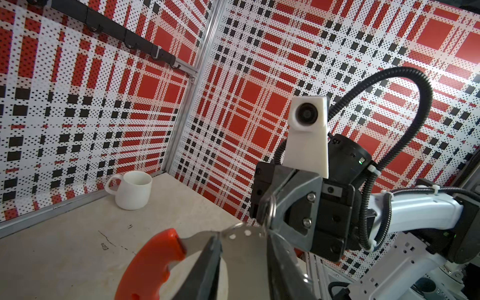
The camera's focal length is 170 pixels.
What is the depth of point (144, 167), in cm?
74.4
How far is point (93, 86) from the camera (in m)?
0.429
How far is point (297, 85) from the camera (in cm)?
64.9
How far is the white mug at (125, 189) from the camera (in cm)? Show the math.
True size ≈ 14.4 cm
Edges: (105, 186), (150, 193)
Size in the image = √((150 - 105)² + (193 - 186)²) = 46 px
Distance from the camera = focal length · true size / size in the image = 170 · 14.4 / 46 = 53.2 cm
